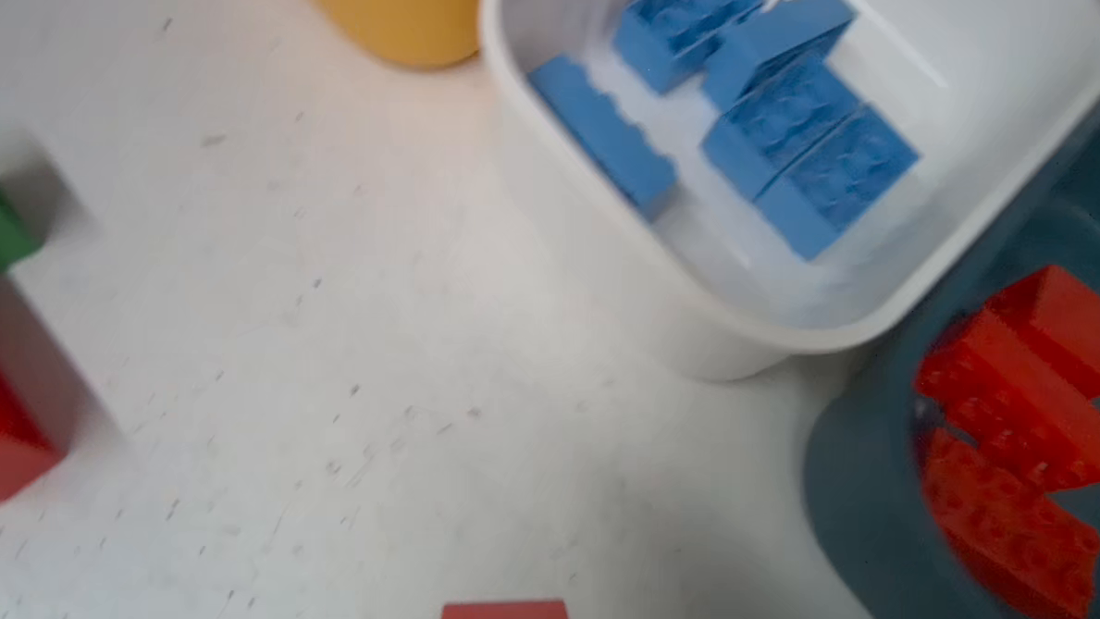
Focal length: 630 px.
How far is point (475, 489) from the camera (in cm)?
20.5
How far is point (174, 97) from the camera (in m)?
0.237
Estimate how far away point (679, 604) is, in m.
0.203
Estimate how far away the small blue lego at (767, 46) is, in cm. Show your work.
Real size: about 6.9 cm
Edges: (705, 80), (845, 4)
Size in pixels = sqrt((845 - 705)^2 + (80 - 4)^2) = 159 px
Distance from the camera = focal length * real size / size in pixels = 630 * 6.9 / 159 = 27.3 cm
